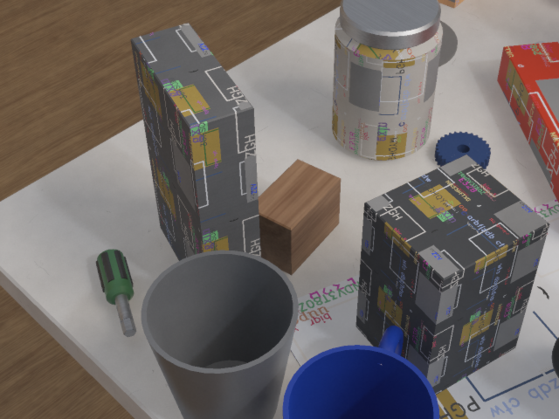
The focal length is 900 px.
[request] So how far away from us is the box at (449, 269) in this picture (cm)? Answer in a sentence.
[reply] The depth at the box at (449, 269) is 48.2 cm.
[request] What's the depth of pixel (469, 195) in this frame (cm)? Answer in a sentence.
[reply] Pixel (469, 195) appears at a camera distance of 52.2 cm.
[request] Depth of pixel (212, 26) from the viewer (cm)? Answer in a sentence.
[reply] Pixel (212, 26) sits 247.6 cm from the camera.
[request] Which sits closer to the camera, the jar at (385, 76) or pixel (516, 240), in this frame? Answer in a sentence.
[reply] Of the jar at (385, 76) and pixel (516, 240), the shallower in depth is pixel (516, 240).
